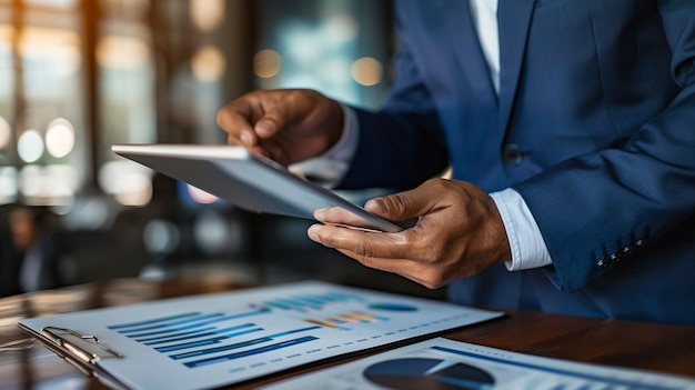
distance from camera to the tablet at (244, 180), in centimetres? 78.7 cm
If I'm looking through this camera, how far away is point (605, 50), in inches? 37.7 in
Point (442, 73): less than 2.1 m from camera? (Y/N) Y
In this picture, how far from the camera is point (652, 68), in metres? 0.967 m
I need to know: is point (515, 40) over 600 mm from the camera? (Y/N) Y
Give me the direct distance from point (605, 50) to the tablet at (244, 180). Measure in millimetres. 384 mm
